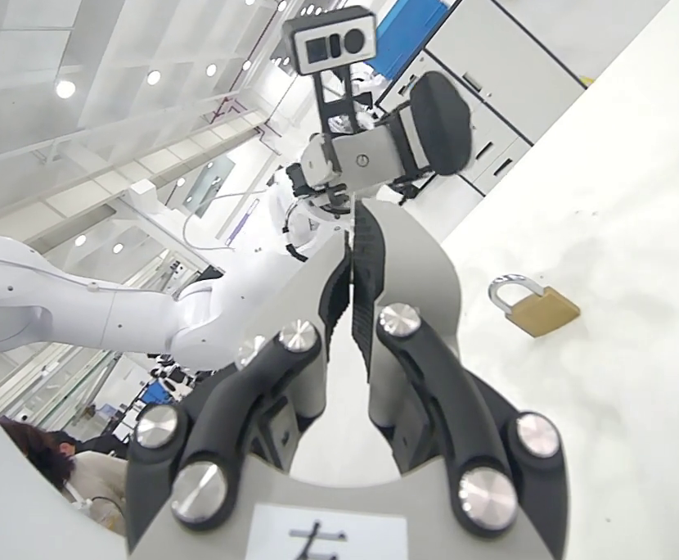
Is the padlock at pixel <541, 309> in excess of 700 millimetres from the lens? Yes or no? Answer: no
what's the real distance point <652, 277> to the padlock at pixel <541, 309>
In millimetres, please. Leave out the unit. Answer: 73
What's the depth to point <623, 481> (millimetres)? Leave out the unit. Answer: 202
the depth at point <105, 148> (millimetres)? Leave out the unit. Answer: 4576
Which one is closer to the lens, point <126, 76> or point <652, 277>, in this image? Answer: point <652, 277>
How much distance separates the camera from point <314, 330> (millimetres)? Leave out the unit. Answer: 88
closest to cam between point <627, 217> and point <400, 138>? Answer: point <400, 138>
